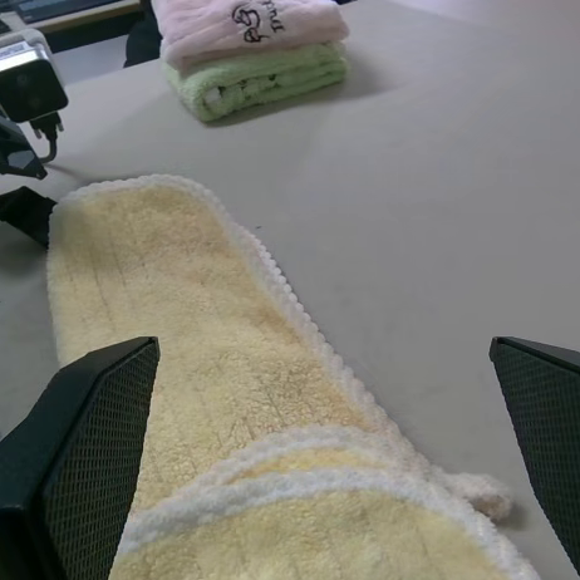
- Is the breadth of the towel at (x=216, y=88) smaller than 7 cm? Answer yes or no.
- Yes
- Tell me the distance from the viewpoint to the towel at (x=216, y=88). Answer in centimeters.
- 43.4 cm
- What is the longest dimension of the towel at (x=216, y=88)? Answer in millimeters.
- 159 mm
